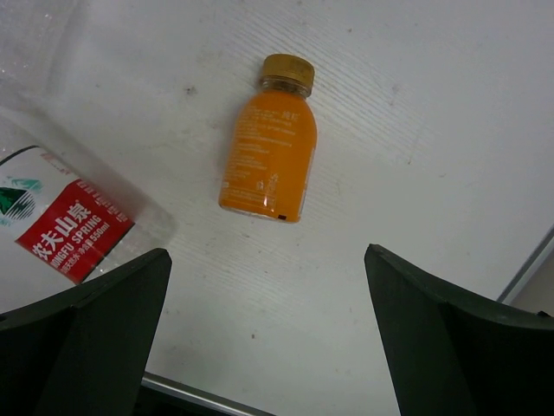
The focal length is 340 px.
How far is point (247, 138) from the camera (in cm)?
22.6
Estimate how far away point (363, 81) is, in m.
0.281
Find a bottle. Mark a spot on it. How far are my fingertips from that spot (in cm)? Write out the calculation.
Where the fingertips would meet: pixel (266, 254), depth ≈ 14.9 cm
Bottle: pixel (264, 184), depth ≈ 22.5 cm
Ahead = object depth - fingertip depth = 22.5 - 14.9 = 7.6 cm
Right of the fingertips ≈ -0.4 cm
Down from the fingertips ≈ -3.6 cm
Total distance = sqrt(ahead^2 + right^2 + down^2) = sqrt(7.6^2 + (-0.4)^2 + (-3.6)^2) = 8.4 cm
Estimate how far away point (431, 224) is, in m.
0.329
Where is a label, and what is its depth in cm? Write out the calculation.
Position in the image: (54, 214)
Edges: (24, 247), (78, 178)
Apparent size = sqrt((78 - 24)^2 + (247 - 178)^2) = 88 px
Real size ≈ 5.9 cm
Depth = focal length * real size / apparent size = 340 * 5.9 / 88 = 22.8 cm
